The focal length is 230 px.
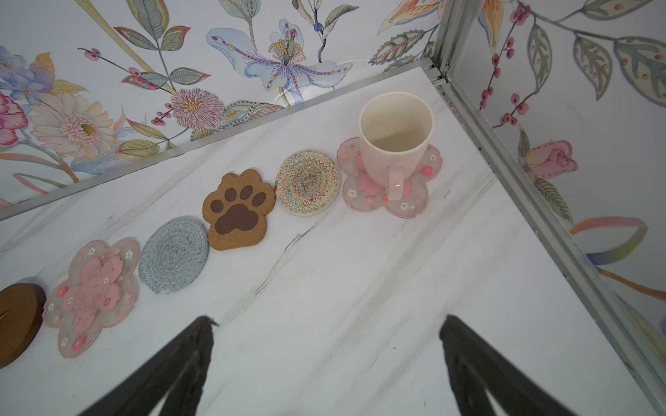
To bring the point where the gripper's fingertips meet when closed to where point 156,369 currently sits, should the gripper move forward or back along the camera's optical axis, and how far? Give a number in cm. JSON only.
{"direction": "back", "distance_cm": 2.7}

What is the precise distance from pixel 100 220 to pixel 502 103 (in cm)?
69.0

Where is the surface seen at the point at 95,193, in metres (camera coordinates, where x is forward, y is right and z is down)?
(0.425, -0.420, -0.005)

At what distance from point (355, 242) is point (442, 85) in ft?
1.041

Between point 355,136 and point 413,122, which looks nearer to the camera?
point 413,122

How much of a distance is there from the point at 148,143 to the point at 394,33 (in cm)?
49.8

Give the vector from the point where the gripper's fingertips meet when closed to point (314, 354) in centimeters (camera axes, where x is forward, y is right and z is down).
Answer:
(17.9, -1.1, 12.3)

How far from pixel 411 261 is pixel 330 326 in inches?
4.96

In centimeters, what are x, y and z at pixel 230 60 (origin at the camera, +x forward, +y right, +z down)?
(37.8, -15.3, -20.7)

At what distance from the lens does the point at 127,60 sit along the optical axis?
338mm

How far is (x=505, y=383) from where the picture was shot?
63mm

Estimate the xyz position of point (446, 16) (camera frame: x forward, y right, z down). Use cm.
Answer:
(38.6, 20.4, -28.1)

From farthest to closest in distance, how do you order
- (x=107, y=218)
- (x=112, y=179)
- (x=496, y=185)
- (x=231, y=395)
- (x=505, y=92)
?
(x=112, y=179), (x=107, y=218), (x=505, y=92), (x=496, y=185), (x=231, y=395)

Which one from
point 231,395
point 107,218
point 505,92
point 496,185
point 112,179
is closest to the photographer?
point 231,395

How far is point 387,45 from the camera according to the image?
426mm

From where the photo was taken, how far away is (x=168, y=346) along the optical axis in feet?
0.247

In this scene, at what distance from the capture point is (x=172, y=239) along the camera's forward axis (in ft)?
1.171

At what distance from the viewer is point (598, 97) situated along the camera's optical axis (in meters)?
0.248

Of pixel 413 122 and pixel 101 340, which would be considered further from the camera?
pixel 101 340

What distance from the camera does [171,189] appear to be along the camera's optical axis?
1.316 feet

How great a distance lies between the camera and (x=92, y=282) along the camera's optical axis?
0.355 meters

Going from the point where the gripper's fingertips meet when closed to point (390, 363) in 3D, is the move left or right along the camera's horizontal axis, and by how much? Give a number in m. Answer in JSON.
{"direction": "right", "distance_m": 0.074}

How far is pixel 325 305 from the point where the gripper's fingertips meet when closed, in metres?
0.212

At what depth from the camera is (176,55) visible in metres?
0.350

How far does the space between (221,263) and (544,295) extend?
40.3 cm

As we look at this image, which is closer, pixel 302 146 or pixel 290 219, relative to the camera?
pixel 290 219

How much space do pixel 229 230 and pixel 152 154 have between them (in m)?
0.269
